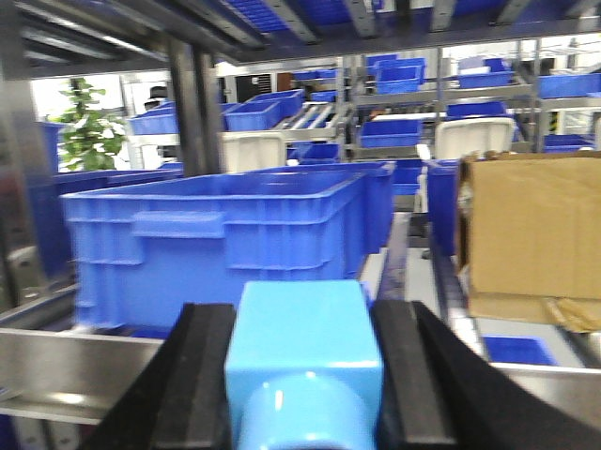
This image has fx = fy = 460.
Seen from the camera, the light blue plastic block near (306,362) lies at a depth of 3.4 inches.
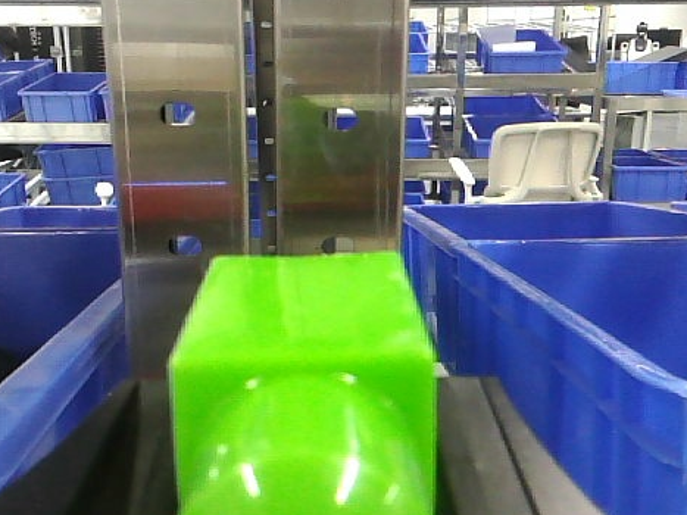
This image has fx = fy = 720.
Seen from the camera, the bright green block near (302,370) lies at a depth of 3.5 inches.
